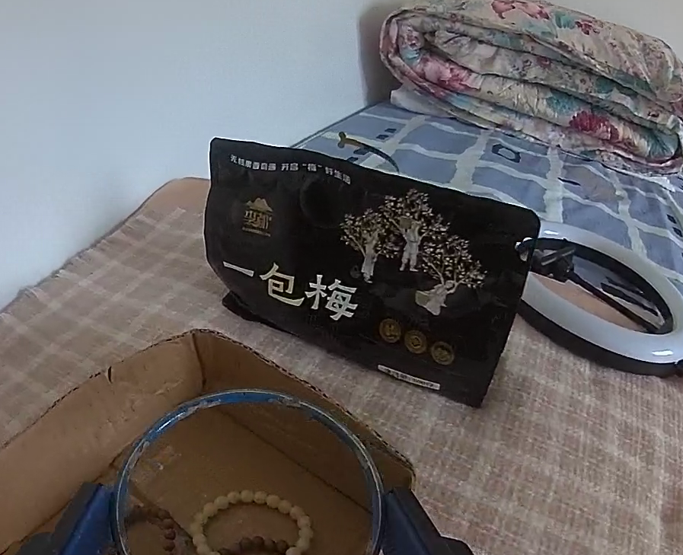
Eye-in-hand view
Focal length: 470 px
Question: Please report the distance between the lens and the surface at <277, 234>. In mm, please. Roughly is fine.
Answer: 335 mm

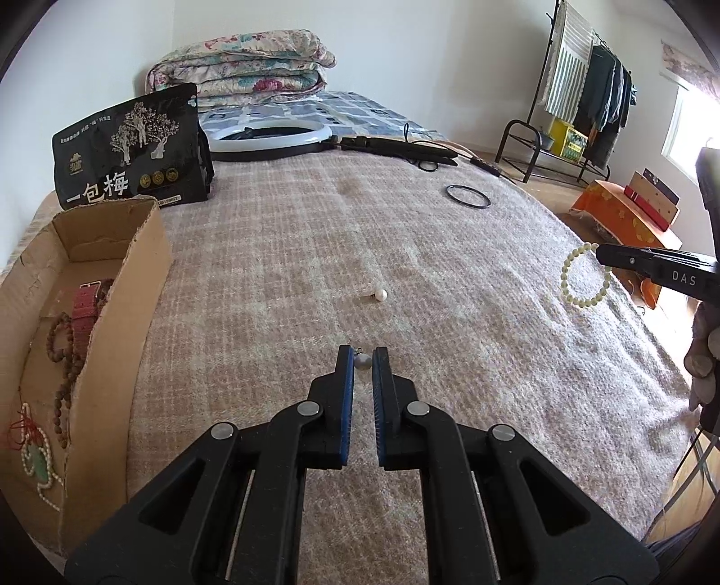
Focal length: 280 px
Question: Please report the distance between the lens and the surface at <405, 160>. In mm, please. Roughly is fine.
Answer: 454 mm

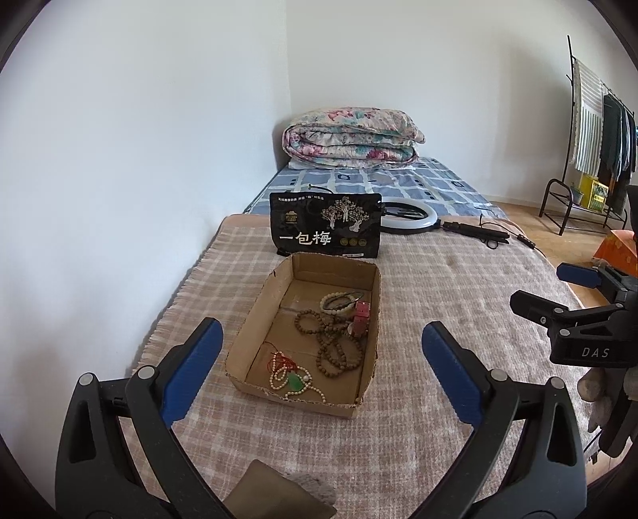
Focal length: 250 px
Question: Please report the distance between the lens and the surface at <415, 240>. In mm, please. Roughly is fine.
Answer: 599 mm

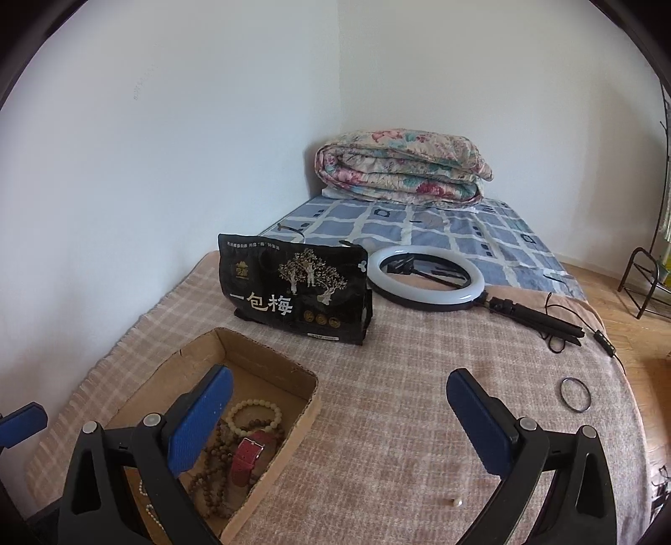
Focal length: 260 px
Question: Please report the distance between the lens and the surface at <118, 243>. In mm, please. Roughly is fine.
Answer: 342 mm

